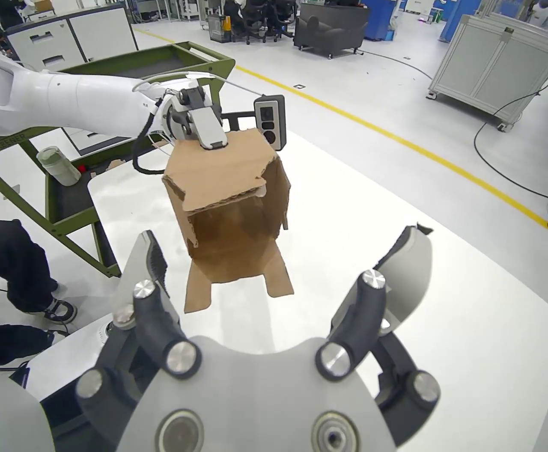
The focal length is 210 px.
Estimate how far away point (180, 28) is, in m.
4.211
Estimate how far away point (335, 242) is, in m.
0.428
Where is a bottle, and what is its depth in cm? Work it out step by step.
Pixel: (52, 159)
Edges: (50, 174), (67, 158)
Size in the image = sqrt((67 - 50)^2 + (174 - 158)^2) = 23 px
Actual size ≈ 7.6 cm
Depth = focal length * actual size / size in the image = 210 * 7.6 / 23 = 69.4 cm
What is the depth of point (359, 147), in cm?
181.2
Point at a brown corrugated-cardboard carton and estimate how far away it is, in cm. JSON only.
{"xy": [229, 197], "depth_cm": 10.5}
